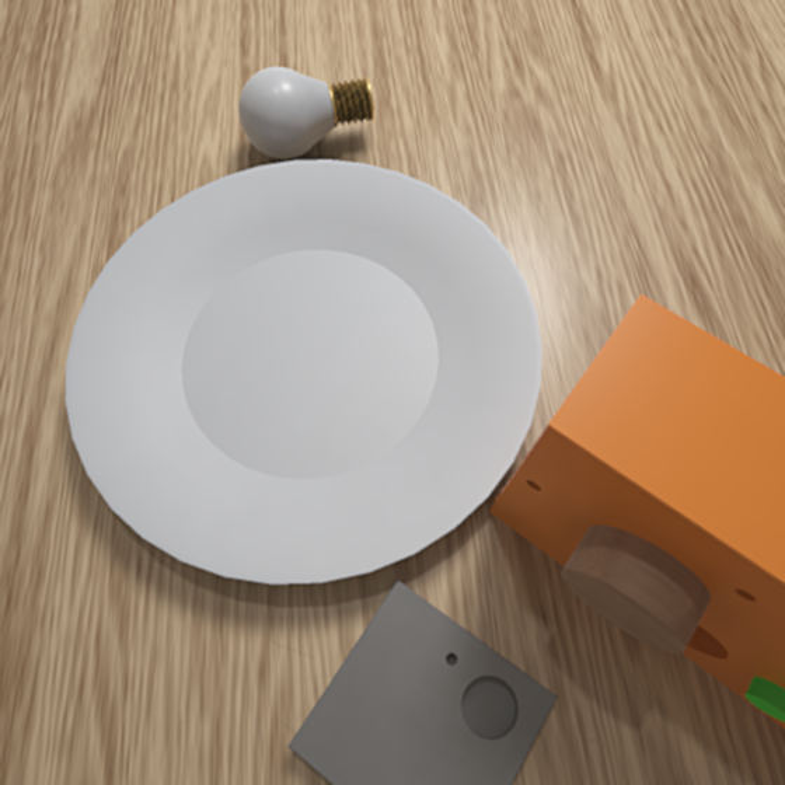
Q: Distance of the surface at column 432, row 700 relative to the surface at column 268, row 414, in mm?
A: 156 mm
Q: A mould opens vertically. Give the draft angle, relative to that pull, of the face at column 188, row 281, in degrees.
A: 72 degrees
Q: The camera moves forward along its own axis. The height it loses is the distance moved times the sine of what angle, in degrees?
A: 66 degrees
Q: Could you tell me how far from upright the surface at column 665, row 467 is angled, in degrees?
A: 90 degrees
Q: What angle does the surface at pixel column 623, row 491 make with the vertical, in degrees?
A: 0 degrees
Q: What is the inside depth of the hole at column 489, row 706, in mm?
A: 7 mm
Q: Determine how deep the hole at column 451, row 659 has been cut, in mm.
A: 6 mm
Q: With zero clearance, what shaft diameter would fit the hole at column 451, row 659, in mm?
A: 5 mm
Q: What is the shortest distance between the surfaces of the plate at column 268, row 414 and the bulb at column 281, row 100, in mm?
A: 11 mm
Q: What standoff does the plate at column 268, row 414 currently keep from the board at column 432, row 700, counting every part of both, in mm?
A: 14 mm
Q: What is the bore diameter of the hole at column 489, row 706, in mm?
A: 24 mm
